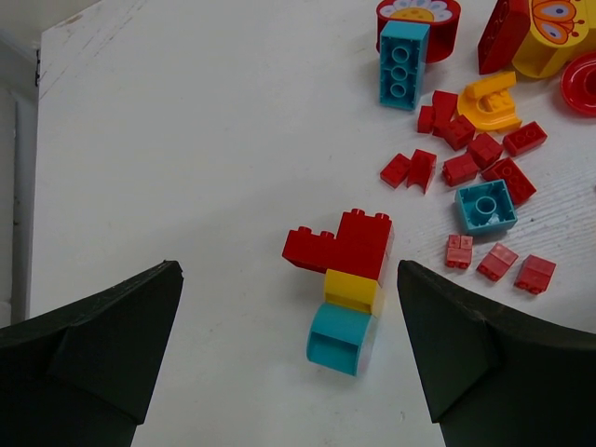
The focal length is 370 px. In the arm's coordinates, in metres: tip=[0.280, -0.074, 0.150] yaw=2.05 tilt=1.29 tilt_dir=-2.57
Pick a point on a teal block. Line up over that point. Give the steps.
Teal block: pixel (342, 332)
Where the gripper would land: (332, 304)
Error right in the picture ≈ 0.007 m
Error up in the picture ≈ -0.018 m
Picture right, in the arm's axes = (cos(yaw), sin(yaw)) = (cos(2.05), sin(2.05)) = (-0.461, 0.887)
Picture up, in the arm's axes = (-sin(yaw), cos(yaw)) = (-0.887, -0.461)
Move = error right × picture right + error up × picture up = 0.007 × (-0.461, 0.887) + (-0.018) × (-0.887, -0.461) = (0.013, 0.015) m
Target = tip + move = (0.280, -0.074) + (0.013, 0.015) = (0.293, -0.059) m
Length of the move = √(0.013² + 0.015²) = 0.01985 m
Lined up before the move (within 0.02 m)? 0.01985 < 0.02, so yes
